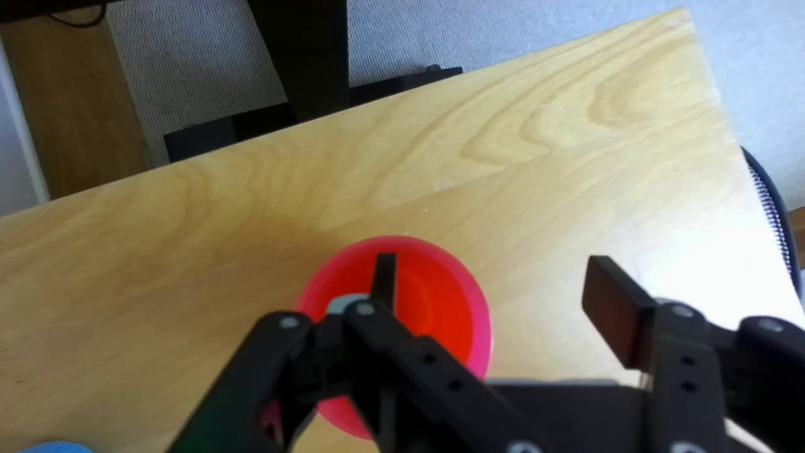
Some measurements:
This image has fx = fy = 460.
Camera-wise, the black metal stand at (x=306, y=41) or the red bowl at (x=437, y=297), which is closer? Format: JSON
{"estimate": "red bowl"}
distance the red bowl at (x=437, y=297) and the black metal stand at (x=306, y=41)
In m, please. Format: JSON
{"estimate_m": 0.456}
